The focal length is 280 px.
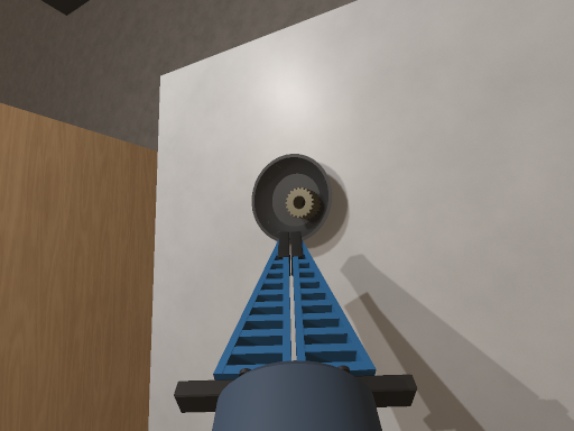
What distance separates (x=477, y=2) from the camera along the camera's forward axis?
20.3cm

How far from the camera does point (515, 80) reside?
19.0 cm

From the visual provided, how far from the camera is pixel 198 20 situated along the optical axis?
4.463 feet

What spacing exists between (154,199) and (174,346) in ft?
1.57

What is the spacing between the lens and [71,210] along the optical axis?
543 mm

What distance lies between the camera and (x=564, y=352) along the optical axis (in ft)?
0.56

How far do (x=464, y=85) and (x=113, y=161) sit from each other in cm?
66.0

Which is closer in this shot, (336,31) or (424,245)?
(424,245)

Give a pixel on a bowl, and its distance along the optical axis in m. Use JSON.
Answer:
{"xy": [278, 189], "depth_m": 0.264}

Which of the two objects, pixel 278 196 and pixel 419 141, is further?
pixel 278 196

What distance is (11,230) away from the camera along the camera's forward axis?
0.47 meters

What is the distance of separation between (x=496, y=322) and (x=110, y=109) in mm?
2013

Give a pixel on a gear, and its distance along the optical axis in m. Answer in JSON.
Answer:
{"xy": [297, 202], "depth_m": 0.242}

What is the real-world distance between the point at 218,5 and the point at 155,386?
1.54 metres

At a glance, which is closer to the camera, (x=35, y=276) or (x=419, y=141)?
(x=419, y=141)

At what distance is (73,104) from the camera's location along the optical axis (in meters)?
1.86

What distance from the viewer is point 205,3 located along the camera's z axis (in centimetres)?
134.7

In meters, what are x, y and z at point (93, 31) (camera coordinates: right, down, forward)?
(-1.244, -1.179, 1.800)

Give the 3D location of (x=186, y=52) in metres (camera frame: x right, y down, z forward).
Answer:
(-0.497, -0.808, 1.386)
